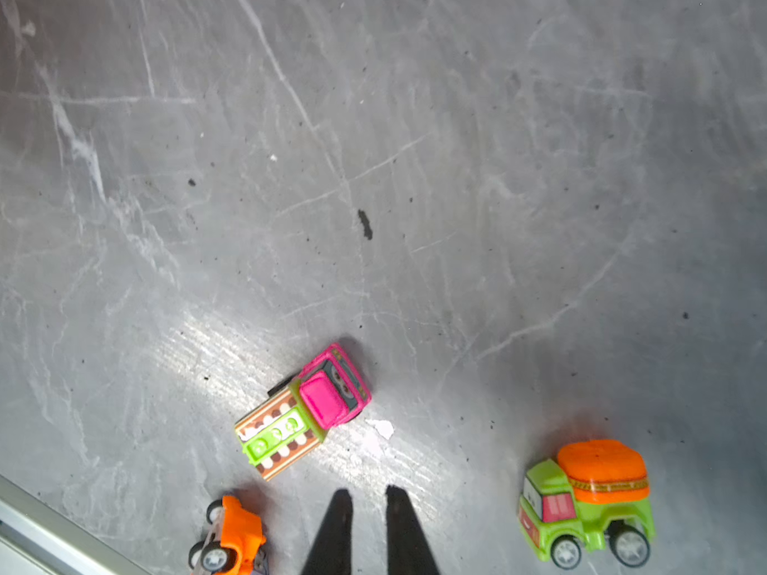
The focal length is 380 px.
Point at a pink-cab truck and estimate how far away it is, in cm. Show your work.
Position in the image: (323, 396)
Endpoints: (280, 383), (323, 440)
Apparent span = sqrt((323 - 280)^2 + (440 - 383)^2) = 71 px
Actual span ≈ 2.7 cm
Depth = focal length * actual span / apparent span = 380 * 2.7 / 71 = 14.5 cm
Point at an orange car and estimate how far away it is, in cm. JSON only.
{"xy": [227, 558], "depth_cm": 15.9}
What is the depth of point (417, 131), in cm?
16.8
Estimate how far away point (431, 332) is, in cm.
17.2
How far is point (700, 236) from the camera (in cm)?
16.0
